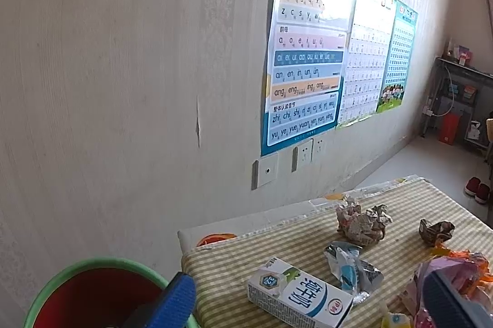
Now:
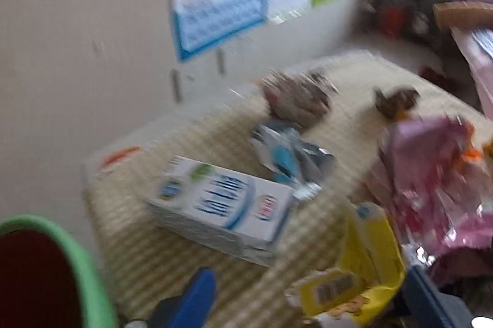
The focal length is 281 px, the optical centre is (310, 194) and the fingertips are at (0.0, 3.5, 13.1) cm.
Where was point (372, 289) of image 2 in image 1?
out of view
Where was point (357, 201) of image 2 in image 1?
[393, 310]
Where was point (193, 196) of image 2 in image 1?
[286, 289]
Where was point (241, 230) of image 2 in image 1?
[317, 318]
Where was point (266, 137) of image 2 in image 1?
[338, 255]
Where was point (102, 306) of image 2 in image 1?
out of view
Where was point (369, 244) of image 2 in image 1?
out of view
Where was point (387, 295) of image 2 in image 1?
out of view
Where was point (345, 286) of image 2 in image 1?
out of view
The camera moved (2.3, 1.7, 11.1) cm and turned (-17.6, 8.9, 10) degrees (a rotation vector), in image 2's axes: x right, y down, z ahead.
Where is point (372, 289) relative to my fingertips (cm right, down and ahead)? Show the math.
In image 1: out of view, so can't triangulate
Depth by eye: about 15.7 cm
Right of the camera: about 3.7 cm
Down from the camera: about 5.6 cm
From the fingertips = (right, down, depth) - fingertips = (3.7, 5.6, 15.7) - (0.0, 3.5, 13.1) = (3.7, 2.1, 2.6) cm
Would the fingertips close on that exact spot? no
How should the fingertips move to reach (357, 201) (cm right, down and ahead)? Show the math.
In image 1: (393, 310)
Lens distortion: too large to triangulate
Depth by eye: about 25.6 cm
Right of the camera = (x - centre x) * depth / focal length = (357 - 310) * 25.6 / 281 = 4.3 cm
Down from the camera = (y - centre y) * depth / focal length = (201 - 194) * 25.6 / 281 = 0.6 cm
From the fingertips = (right, down, depth) - fingertips = (4.3, 0.6, 25.6) - (0.0, 3.5, 13.1) = (4.3, -2.9, 12.5) cm
Would the fingertips close on that exact spot? no
